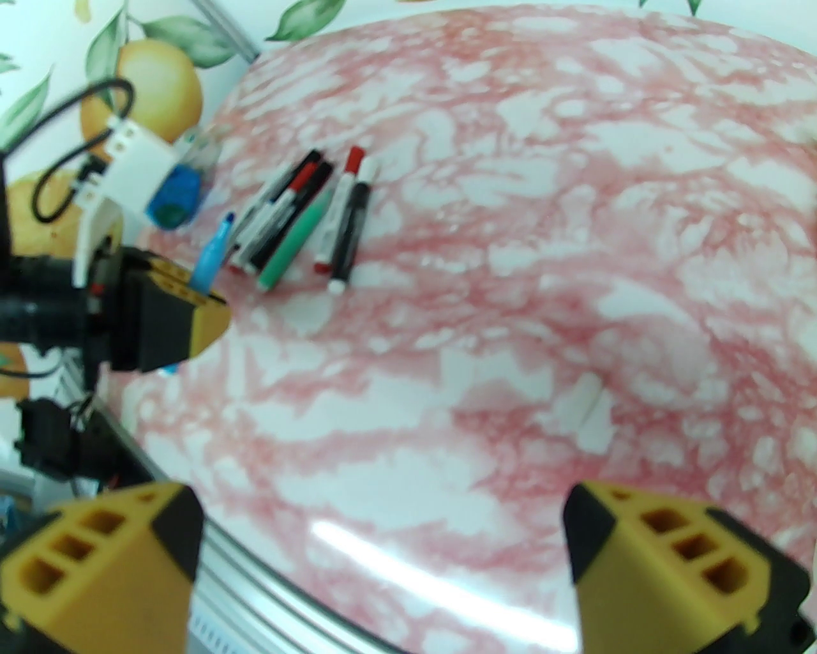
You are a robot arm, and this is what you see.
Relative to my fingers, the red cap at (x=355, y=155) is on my left.
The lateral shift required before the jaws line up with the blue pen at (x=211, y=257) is 11.3 cm left.
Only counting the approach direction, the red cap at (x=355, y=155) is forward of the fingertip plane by 38.0 cm.
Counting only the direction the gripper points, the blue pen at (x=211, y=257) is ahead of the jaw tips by 18.8 cm.
